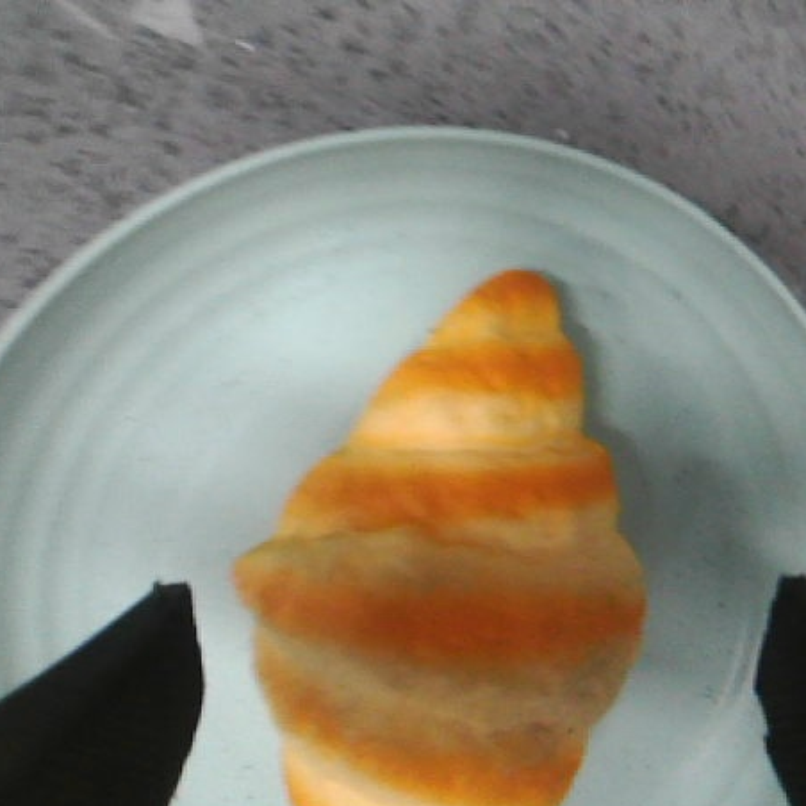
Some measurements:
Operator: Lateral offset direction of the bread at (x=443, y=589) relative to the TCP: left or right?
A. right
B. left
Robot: B
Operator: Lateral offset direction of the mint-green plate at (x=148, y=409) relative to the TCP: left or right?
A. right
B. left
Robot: B
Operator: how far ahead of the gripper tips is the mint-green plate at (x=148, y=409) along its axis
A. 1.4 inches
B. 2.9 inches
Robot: B
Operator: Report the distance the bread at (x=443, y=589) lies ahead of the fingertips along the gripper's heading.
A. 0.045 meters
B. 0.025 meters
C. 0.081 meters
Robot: A
